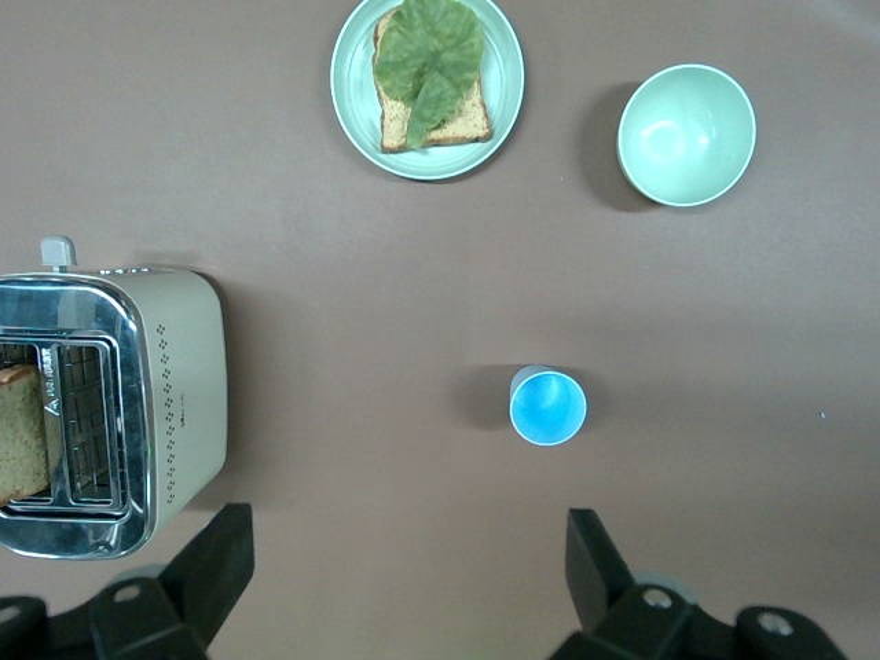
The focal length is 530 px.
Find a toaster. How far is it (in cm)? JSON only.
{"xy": [124, 343], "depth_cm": 43.4}
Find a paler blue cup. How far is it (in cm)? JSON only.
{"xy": [547, 402], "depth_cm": 59.6}
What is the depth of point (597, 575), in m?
0.119
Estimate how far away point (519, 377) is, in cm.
60.4
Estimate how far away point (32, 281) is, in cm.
43.4
